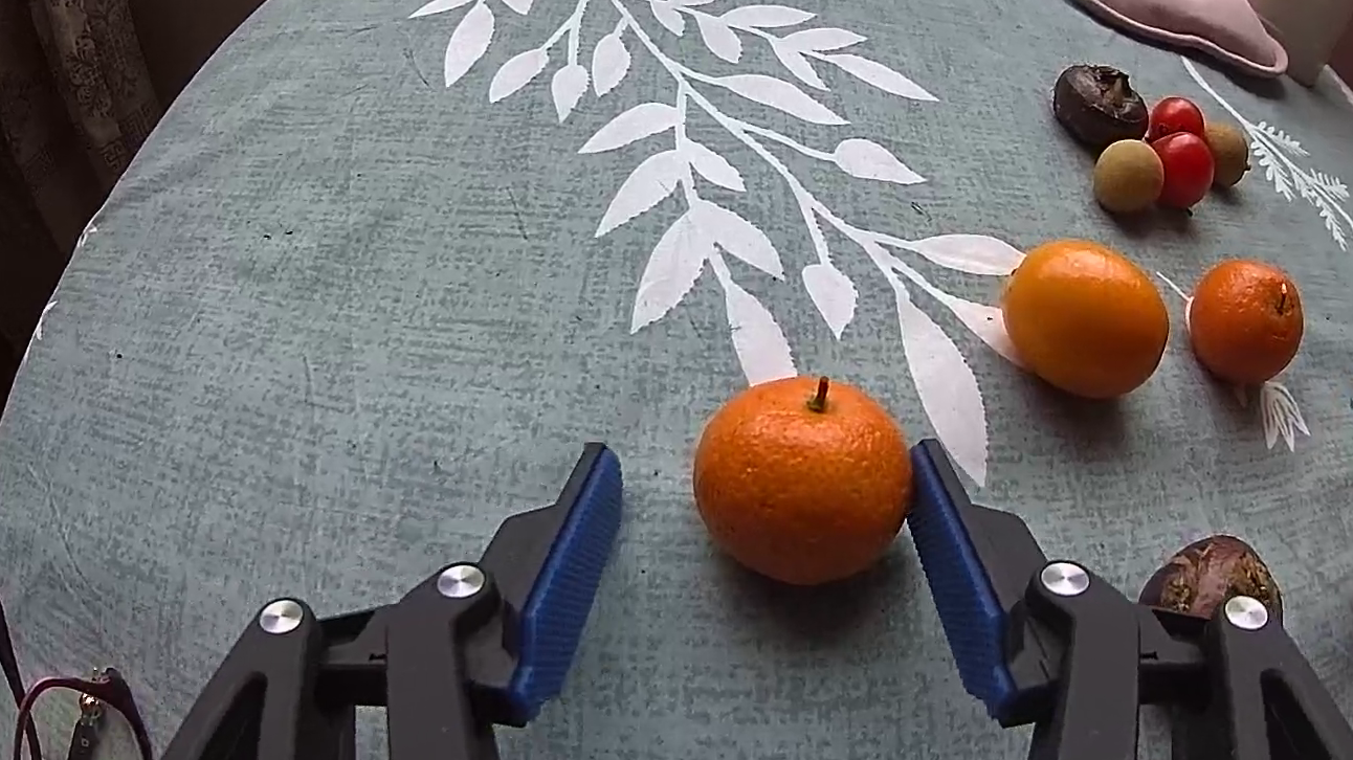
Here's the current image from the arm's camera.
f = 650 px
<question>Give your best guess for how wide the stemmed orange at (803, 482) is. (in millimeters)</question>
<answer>39</answer>
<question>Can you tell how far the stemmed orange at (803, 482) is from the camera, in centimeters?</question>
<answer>10.1</answer>
